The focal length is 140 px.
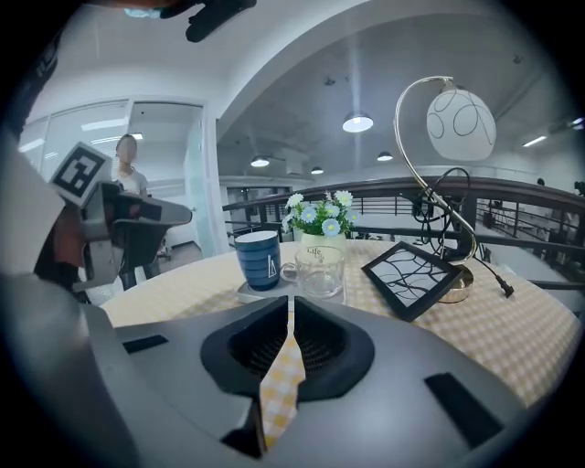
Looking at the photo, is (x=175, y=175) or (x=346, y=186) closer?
(x=346, y=186)

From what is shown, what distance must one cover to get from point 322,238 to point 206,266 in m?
0.343

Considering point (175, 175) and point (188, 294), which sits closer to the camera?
point (188, 294)

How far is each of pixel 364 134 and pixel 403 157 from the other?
14.938 feet

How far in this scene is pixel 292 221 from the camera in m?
0.330

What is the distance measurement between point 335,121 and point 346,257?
3.946 metres

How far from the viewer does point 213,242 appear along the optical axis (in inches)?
61.27

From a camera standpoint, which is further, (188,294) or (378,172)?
(378,172)

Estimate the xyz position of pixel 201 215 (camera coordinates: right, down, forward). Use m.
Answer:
(-1.268, -0.232, 1.710)

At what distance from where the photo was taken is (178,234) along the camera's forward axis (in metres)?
3.438

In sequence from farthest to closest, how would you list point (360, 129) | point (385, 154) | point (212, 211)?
point (385, 154), point (360, 129), point (212, 211)

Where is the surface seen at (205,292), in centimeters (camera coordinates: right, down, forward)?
(-18.0, 12.5, 24.2)

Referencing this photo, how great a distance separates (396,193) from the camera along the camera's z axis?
0.497 meters

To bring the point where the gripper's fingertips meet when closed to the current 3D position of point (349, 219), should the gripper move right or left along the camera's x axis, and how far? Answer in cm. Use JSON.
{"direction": "right", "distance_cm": 12.3}

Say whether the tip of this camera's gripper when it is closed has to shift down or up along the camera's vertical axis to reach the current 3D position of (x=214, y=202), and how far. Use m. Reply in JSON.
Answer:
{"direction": "up", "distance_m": 0.401}

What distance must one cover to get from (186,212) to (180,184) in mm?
4611

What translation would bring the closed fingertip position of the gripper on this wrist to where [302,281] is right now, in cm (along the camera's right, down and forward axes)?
(2.1, 2.5, 10.1)

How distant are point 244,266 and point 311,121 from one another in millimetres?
3970

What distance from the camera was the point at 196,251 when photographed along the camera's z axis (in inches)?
118.52

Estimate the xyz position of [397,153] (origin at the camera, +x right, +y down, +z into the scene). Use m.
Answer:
(3.545, -2.686, 3.665)

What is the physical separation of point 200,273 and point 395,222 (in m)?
5.471

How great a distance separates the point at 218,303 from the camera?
214 mm

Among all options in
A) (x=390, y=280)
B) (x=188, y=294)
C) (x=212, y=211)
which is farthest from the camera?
(x=212, y=211)

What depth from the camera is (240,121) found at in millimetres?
2677

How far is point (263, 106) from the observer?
230.8 cm

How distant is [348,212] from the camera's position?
0.273 metres

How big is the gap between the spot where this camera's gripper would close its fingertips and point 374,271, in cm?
21.2
